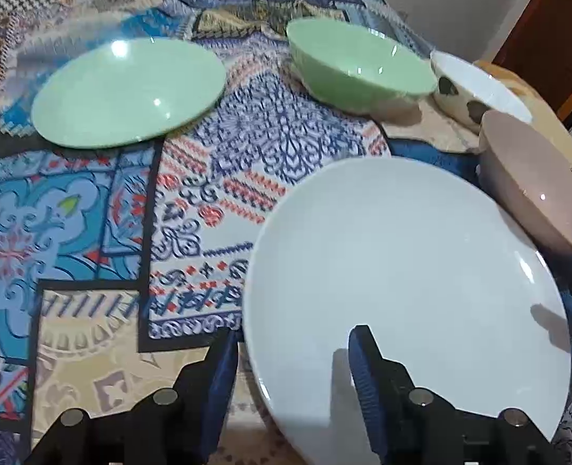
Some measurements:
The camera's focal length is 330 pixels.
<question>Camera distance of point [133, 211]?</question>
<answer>Looks like 187 millimeters.</answer>
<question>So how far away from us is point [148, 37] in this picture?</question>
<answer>Looks like 321 millimeters.</answer>
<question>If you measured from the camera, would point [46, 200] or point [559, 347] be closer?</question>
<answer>It's point [559, 347].</answer>
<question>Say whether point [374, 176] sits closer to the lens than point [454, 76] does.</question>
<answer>Yes.</answer>
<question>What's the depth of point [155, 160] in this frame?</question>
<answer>Roughly 213 millimeters.</answer>
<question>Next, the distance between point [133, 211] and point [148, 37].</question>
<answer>It comes to 274 millimeters.</answer>
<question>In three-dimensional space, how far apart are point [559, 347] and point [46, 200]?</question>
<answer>It's about 344 millimeters.</answer>
